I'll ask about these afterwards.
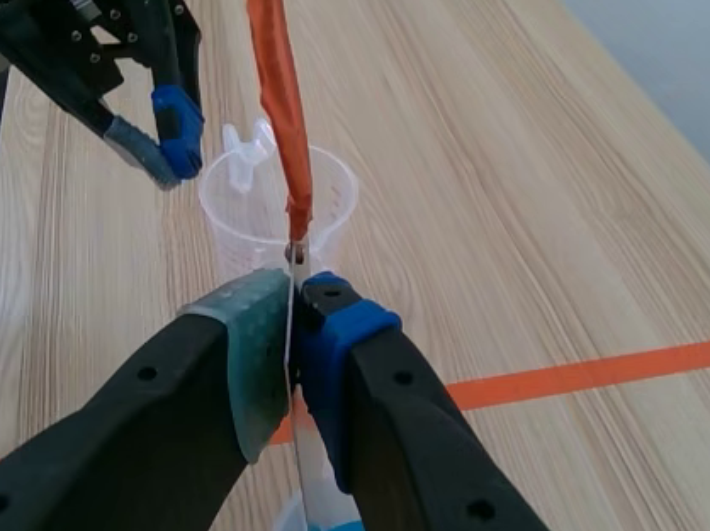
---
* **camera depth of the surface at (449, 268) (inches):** 19.0
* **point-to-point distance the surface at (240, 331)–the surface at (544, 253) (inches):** 16.8
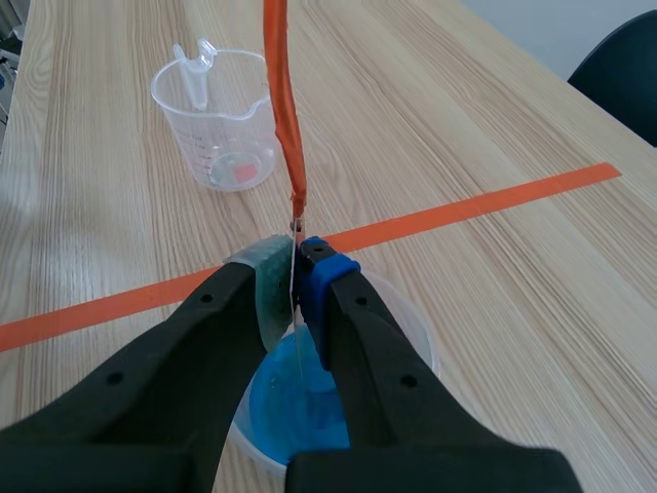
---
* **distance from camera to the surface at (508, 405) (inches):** 9.5
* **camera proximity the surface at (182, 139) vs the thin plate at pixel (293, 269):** thin plate at pixel (293, 269)
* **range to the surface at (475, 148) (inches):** 15.3
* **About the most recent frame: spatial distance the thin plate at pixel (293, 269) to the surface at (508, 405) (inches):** 7.5
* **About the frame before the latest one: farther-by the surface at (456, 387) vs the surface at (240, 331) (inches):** 12.3
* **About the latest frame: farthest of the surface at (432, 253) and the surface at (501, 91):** surface at (501, 91)
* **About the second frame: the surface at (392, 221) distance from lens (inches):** 12.9
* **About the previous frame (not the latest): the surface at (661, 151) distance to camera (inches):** 23.5
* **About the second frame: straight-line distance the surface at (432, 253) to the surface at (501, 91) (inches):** 10.0
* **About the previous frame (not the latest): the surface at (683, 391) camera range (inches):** 16.7
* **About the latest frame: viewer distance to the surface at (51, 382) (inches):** 9.6
